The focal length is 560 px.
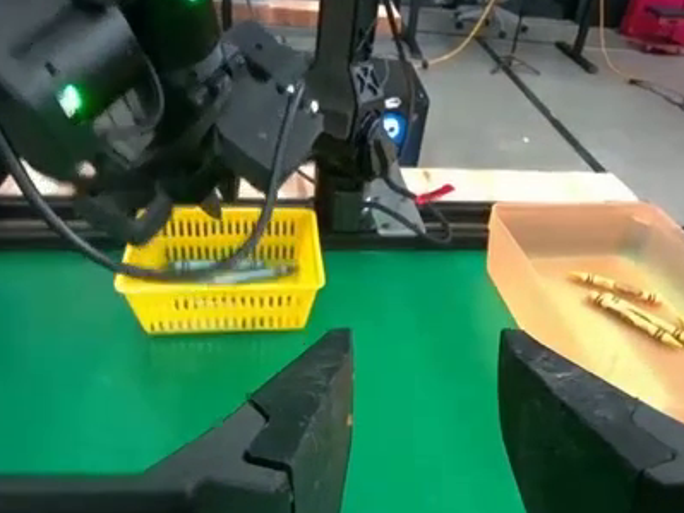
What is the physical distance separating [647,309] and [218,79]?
0.44m

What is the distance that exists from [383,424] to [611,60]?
4.71 metres

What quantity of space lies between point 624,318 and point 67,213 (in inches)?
21.45

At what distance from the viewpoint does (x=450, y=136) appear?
2.87 meters

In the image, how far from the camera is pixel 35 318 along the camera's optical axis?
46.3 centimetres

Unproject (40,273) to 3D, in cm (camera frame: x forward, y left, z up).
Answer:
(51.1, 26.5, -1.5)

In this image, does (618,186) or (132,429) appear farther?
(618,186)

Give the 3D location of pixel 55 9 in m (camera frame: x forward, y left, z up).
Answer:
(0.239, 0.117, 0.102)

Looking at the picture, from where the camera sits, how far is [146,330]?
445 millimetres

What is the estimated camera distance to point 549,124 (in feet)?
10.22

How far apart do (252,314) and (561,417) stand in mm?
387

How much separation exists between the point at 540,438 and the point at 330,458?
32mm

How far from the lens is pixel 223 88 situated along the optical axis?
1.043ft

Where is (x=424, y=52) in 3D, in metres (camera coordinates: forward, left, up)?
(3.958, -0.593, 1.454)

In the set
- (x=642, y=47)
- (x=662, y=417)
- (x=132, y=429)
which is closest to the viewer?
(x=662, y=417)

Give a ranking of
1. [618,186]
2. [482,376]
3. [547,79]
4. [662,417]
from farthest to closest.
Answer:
1. [547,79]
2. [618,186]
3. [482,376]
4. [662,417]

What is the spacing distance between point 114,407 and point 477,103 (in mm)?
3242

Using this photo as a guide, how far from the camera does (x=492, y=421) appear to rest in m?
0.40

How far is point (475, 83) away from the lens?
3616mm

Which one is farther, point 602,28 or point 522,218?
point 602,28

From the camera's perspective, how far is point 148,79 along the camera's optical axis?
27.3 cm

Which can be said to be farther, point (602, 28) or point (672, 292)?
point (602, 28)

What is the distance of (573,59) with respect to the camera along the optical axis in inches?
167.55
